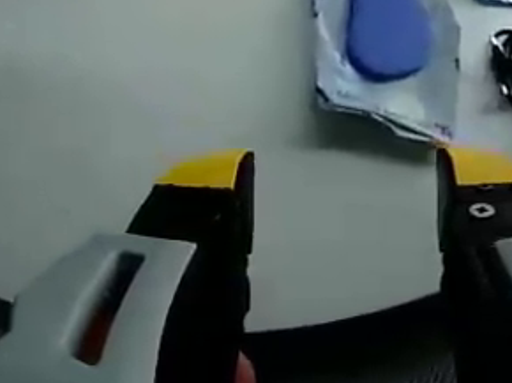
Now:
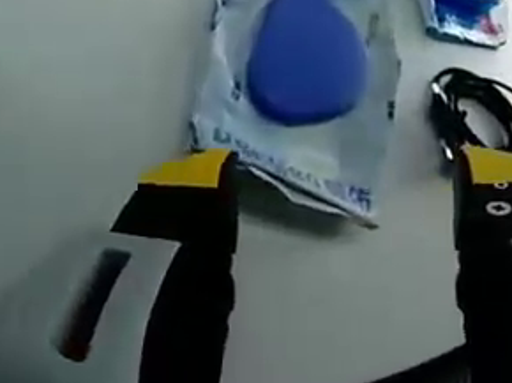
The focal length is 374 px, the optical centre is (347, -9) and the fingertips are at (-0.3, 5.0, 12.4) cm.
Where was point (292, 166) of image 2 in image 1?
[393, 111]
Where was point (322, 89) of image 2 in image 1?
[403, 53]
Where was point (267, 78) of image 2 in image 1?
[362, 49]
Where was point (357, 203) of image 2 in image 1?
[442, 135]
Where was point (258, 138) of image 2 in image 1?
[365, 94]
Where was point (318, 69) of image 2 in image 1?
[398, 38]
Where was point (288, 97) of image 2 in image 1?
[379, 62]
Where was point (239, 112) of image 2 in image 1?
[347, 76]
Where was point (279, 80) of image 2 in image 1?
[371, 49]
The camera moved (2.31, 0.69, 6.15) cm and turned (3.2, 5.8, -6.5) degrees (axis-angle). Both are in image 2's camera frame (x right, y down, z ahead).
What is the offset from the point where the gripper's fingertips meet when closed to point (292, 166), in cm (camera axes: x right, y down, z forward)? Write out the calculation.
Match in image 1: (393, 111)
Lens distortion: too large to triangulate
Estimated depth ≈ 16.8 cm
Right of the camera ≈ -2.7 cm
Down from the camera ≈ 8.6 cm
Offset = (right, down, depth) − fingertips = (-2.7, 8.6, 16.8) − (-0.3, 5.0, 12.4) = (-2.4, 3.6, 4.4) cm
Is that point where the fingertips would close? no
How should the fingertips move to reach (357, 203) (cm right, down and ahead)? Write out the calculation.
Match in image 1: (442, 135)
Lens distortion: too large to triangulate
Estimated depth ≈ 16.6 cm
Right of the camera ≈ 0.5 cm
Down from the camera ≈ 10.7 cm
Offset = (right, down, depth) − fingertips = (0.5, 10.7, 16.6) − (-0.3, 5.0, 12.4) = (0.8, 5.7, 4.2) cm
Is that point where the fingertips would close? no
